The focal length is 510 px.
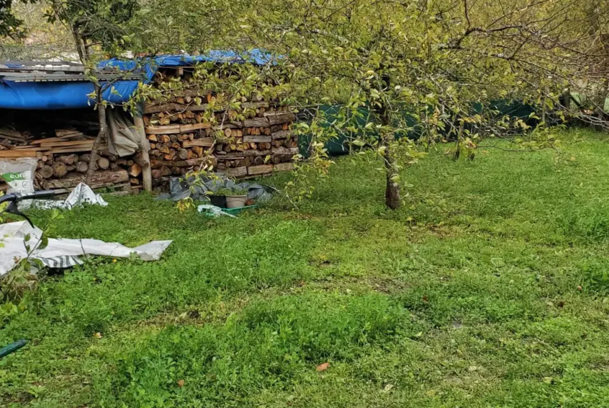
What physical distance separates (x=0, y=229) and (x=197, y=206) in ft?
8.09

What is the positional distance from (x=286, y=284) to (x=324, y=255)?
0.78 m

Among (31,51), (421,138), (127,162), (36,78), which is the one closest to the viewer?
(421,138)

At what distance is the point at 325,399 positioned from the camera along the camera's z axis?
2860mm

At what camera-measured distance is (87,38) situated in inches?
306

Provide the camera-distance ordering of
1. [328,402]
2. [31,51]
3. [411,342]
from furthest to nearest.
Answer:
1. [31,51]
2. [411,342]
3. [328,402]

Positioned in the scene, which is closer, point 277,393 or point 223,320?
point 277,393

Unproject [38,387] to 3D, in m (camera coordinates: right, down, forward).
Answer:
(-1.54, 1.07, 2.99)

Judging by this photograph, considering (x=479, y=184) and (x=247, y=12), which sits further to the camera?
(x=479, y=184)

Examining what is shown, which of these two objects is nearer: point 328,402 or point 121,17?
point 328,402

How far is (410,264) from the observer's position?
474 centimetres

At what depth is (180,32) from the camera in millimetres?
5895

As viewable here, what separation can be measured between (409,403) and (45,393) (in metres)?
2.06

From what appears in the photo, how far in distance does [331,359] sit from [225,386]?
2.26 ft

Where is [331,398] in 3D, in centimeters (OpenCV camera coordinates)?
(15, 108, 286)

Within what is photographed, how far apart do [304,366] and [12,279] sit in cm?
203

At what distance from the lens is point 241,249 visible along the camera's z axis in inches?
195

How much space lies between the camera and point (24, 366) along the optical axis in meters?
3.22

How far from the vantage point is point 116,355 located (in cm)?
311

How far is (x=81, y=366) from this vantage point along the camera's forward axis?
10.5 feet

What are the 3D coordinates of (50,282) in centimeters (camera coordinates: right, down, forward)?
(-216, 67, 438)

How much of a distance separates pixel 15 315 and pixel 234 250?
6.19ft

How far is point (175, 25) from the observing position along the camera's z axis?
234 inches
